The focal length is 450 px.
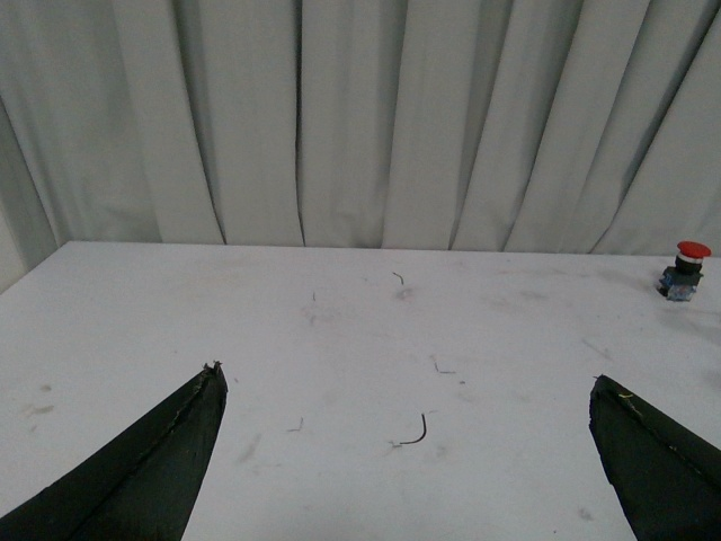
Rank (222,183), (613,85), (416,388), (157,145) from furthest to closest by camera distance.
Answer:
1. (222,183)
2. (157,145)
3. (613,85)
4. (416,388)

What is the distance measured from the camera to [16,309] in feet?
1.771

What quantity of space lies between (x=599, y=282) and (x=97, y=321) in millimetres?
668

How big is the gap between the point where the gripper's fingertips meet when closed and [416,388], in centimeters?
36.4

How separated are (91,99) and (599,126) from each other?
64.0 centimetres

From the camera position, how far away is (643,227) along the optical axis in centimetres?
67.9

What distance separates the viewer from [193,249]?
680 mm

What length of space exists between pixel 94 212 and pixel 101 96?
0.577 ft

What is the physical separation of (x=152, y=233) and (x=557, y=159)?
0.594m

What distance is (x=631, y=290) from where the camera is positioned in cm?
63.0

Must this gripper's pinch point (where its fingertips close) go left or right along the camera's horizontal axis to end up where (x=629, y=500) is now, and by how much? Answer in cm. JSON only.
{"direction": "right", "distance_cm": 4.3}

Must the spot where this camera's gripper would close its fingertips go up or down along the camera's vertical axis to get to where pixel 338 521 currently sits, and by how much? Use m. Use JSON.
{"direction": "down", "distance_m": 0.160}

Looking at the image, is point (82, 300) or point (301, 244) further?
point (301, 244)

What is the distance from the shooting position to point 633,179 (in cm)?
63.1

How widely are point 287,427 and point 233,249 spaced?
0.357m

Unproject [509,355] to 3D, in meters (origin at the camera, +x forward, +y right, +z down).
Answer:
(0.500, 0.165, 0.088)

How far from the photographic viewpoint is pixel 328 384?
0.451 metres

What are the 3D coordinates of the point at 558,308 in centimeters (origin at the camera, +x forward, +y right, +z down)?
(58.5, 25.7, 4.2)

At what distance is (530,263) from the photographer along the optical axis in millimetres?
688

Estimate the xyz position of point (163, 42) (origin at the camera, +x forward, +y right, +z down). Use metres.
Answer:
(0.512, -0.228, -0.269)

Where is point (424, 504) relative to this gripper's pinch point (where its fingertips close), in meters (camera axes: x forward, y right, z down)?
(0.244, 0.039, 0.155)

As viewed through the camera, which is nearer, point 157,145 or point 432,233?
point 157,145

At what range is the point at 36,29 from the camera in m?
0.507

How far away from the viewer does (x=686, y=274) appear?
0.593 meters

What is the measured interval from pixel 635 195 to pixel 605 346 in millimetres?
258

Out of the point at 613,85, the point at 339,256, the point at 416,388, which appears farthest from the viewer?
the point at 339,256

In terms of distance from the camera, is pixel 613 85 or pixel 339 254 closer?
pixel 613 85
